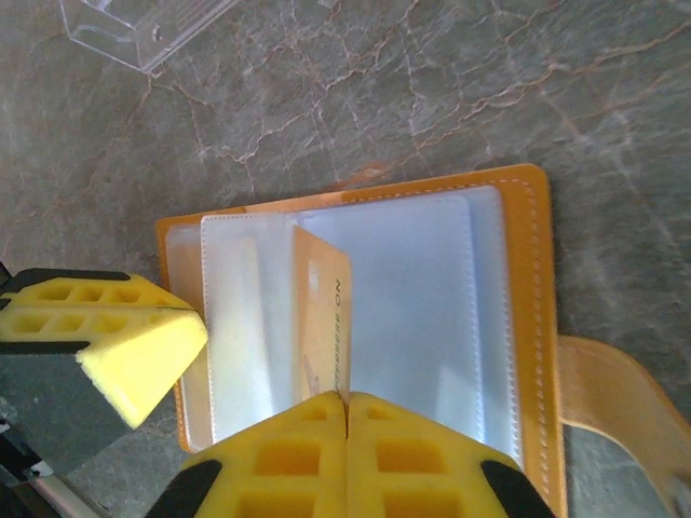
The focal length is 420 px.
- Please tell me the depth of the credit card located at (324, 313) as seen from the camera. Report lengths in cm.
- 11.6 centimetres
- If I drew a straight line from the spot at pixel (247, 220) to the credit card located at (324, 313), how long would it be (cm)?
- 5.3 centimetres
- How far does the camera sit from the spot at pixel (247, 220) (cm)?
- 15.0 centimetres
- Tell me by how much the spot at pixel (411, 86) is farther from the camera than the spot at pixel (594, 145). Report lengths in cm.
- 2.5 centimetres
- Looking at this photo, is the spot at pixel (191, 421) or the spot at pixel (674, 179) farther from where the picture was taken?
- the spot at pixel (191, 421)
